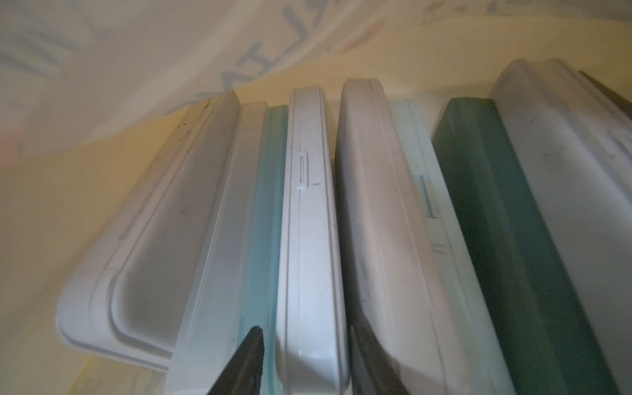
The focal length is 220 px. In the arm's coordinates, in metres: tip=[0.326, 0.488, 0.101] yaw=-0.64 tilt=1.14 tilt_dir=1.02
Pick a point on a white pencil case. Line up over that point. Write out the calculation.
White pencil case: at (309, 222)
Where the gripper would land: (308, 333)
Offset right in the image ≈ 0.003 m
Offset up in the image ≈ 0.040 m
Image right, in the arm's axes = (cos(yaw), sin(yaw)) = (cos(-0.64), sin(-0.64)) = (0.802, -0.597)
Image up, in the arm's axes = (-sin(yaw), cos(yaw)) = (0.597, 0.802)
Move = offset right × image right + offset up × image up = 0.003 × (0.802, -0.597) + 0.040 × (0.597, 0.802) = (0.026, 0.030) m
Goal = tip + move = (0.326, 0.488) + (0.026, 0.030) = (0.352, 0.518) m
Distance to move = √(0.026² + 0.030²) = 0.040 m
Already lined up (within 0.02 m)? 0.040 ≥ 0.02, so no
